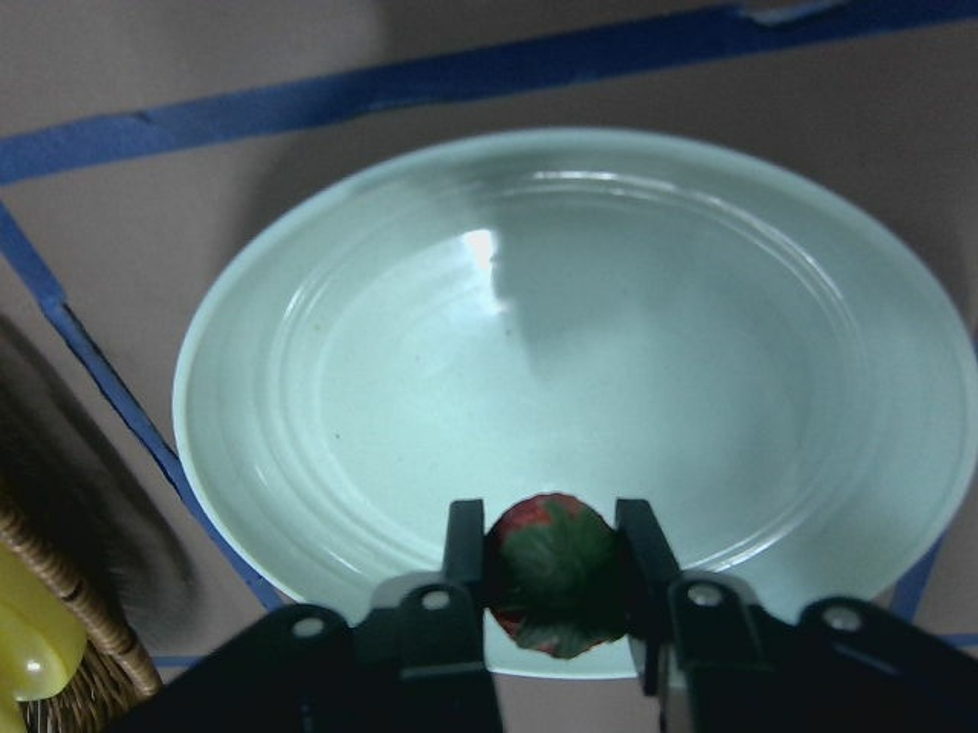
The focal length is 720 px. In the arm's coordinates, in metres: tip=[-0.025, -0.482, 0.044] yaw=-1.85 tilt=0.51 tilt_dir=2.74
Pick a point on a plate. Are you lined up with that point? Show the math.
Plate: pixel (602, 316)
Where the gripper would land: (556, 405)
Error right in the image ≈ 0.010 m
Error up in the image ≈ 0.030 m
Image right, in the arm's axes = (cos(yaw), sin(yaw)) = (cos(-1.85), sin(-1.85)) = (-0.276, -0.961)
Image up, in the arm's axes = (-sin(yaw), cos(yaw)) = (0.961, -0.276)
Move = error right × image right + error up × image up = 0.010 × (-0.276, -0.961) + 0.030 × (0.961, -0.276) = (0.026, -0.018) m
Goal = tip + move = (-0.025, -0.482) + (0.026, -0.018) = (0.001, -0.500) m
Distance to move = √(0.026² + (-0.018)²) = 0.032 m
Lined up (within 0.02 m)? 0.032 ≥ 0.02, so no
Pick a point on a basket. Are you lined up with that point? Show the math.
Basket: pixel (86, 698)
Where the gripper would land: (556, 405)
Error right in the image ≈ -0.194 m
Error up in the image ≈ -0.166 m
Image right, in the arm's axes = (cos(yaw), sin(yaw)) = (cos(-1.85), sin(-1.85)) = (-0.276, -0.961)
Image up, in the arm's axes = (-sin(yaw), cos(yaw)) = (0.961, -0.276)
Move = error right × image right + error up × image up = -0.194 × (-0.276, -0.961) + (-0.166) × (0.961, -0.276) = (-0.106, 0.232) m
Goal = tip + move = (-0.025, -0.482) + (-0.106, 0.232) = (-0.131, -0.250) m
Distance to move = √((-0.106)² + 0.232²) = 0.255 m
Lined up (within 0.02 m)? 0.255 ≥ 0.02, so no
